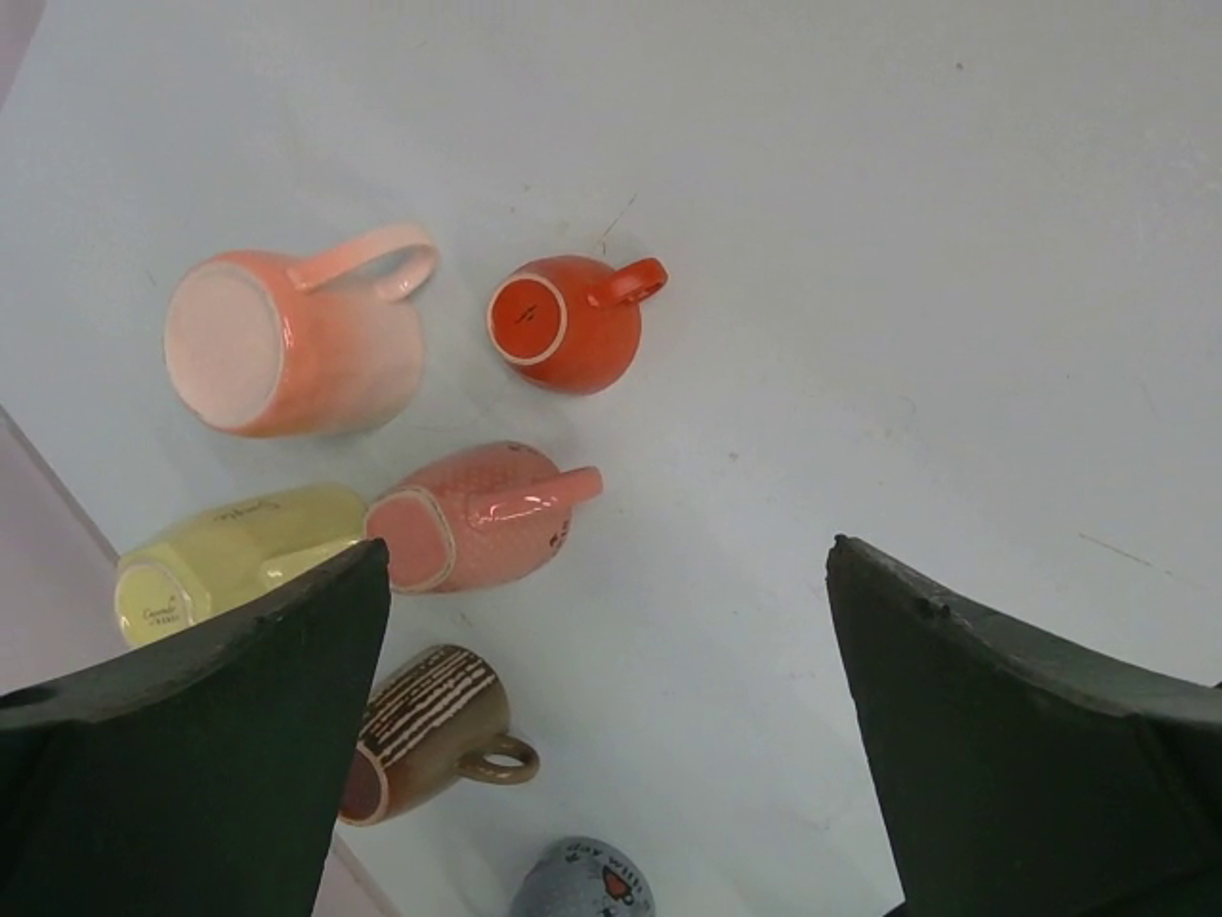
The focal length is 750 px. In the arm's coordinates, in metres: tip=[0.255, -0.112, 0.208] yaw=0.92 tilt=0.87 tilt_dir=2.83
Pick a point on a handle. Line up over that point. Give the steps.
Handle: pixel (642, 277)
Going straight down, the gripper lands at: (776, 470)
Offset right in the image ≈ -0.054 m
Offset up in the image ≈ 0.084 m
Image right, in the arm's axes = (cos(yaw), sin(yaw)) = (cos(0.92), sin(0.92)) = (0.606, 0.796)
Image up, in the arm's axes = (-sin(yaw), cos(yaw)) = (-0.796, 0.606)
Move = offset right × image right + offset up × image up = -0.054 × (0.606, 0.796) + 0.084 × (-0.796, 0.606) = (-0.100, 0.008) m
Target = tip + move = (0.255, -0.112) + (-0.100, 0.008) = (0.155, -0.104) m
Distance to move = √((-0.100)² + 0.008²) = 0.100 m
Already lined up (within 0.02 m)? 0.100 ≥ 0.02, so no
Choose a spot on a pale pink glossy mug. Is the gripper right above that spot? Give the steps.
Pale pink glossy mug: pixel (482, 516)
Going straight down, the gripper lands at: (776, 470)
Offset right in the image ≈ -0.105 m
Offset up in the image ≈ -0.015 m
Image right, in the arm's axes = (cos(yaw), sin(yaw)) = (cos(0.92), sin(0.92)) = (0.606, 0.796)
Image up, in the arm's axes = (-sin(yaw), cos(yaw)) = (-0.796, 0.606)
Move = offset right × image right + offset up × image up = -0.105 × (0.606, 0.796) + (-0.015) × (-0.796, 0.606) = (-0.052, -0.093) m
Target = tip + move = (0.255, -0.112) + (-0.052, -0.093) = (0.203, -0.205) m
Distance to move = √((-0.052)² + (-0.093)²) = 0.107 m
Lined up (within 0.02 m)? 0.107 ≥ 0.02, so no
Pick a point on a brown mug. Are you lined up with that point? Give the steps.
Brown mug: pixel (434, 726)
Going straight down, the gripper lands at: (776, 470)
Offset right in the image ≈ -0.149 m
Offset up in the image ≈ -0.120 m
Image right, in the arm's axes = (cos(yaw), sin(yaw)) = (cos(0.92), sin(0.92)) = (0.606, 0.796)
Image up, in the arm's axes = (-sin(yaw), cos(yaw)) = (-0.796, 0.606)
Move = offset right × image right + offset up × image up = -0.149 × (0.606, 0.796) + (-0.120) × (-0.796, 0.606) = (0.005, -0.191) m
Target = tip + move = (0.255, -0.112) + (0.005, -0.191) = (0.260, -0.303) m
Distance to move = √(0.005² + (-0.191)²) = 0.191 m
Lined up (within 0.02 m)? 0.191 ≥ 0.02, so no
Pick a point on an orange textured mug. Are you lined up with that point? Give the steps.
Orange textured mug: pixel (566, 314)
Going straight down, the gripper lands at: (776, 470)
Offset right in the image ≈ -0.075 m
Offset up in the image ≈ 0.066 m
Image right, in the arm's axes = (cos(yaw), sin(yaw)) = (cos(0.92), sin(0.92)) = (0.606, 0.796)
Image up, in the arm's axes = (-sin(yaw), cos(yaw)) = (-0.796, 0.606)
Move = offset right × image right + offset up × image up = -0.075 × (0.606, 0.796) + 0.066 × (-0.796, 0.606) = (-0.098, -0.020) m
Target = tip + move = (0.255, -0.112) + (-0.098, -0.020) = (0.157, -0.132) m
Distance to move = √((-0.098)² + (-0.020)²) = 0.100 m
Lined up (within 0.02 m)? 0.100 ≥ 0.02, so no
